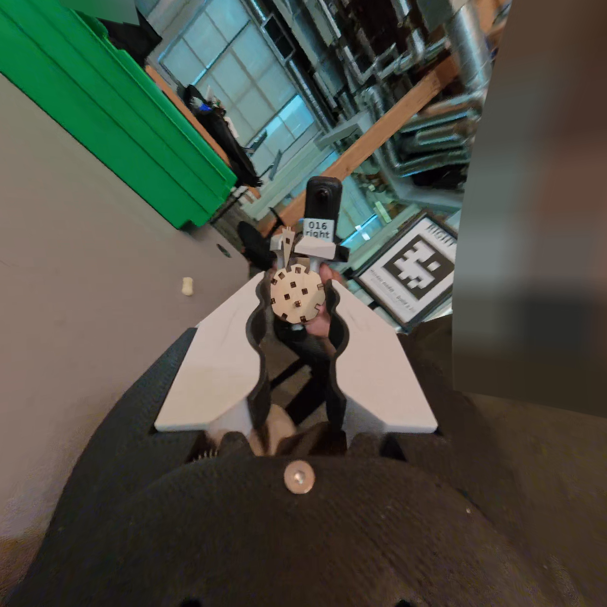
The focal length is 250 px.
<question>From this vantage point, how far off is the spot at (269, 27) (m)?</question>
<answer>4.54</answer>
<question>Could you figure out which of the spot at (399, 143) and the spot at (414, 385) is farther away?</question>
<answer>spot at (399, 143)</answer>
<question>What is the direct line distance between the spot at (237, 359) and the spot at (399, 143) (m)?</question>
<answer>4.31</answer>
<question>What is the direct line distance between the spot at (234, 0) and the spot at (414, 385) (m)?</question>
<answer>7.57</answer>
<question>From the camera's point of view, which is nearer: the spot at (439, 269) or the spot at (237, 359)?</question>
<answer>spot at (237, 359)</answer>
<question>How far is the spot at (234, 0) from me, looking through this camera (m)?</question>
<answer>4.82</answer>
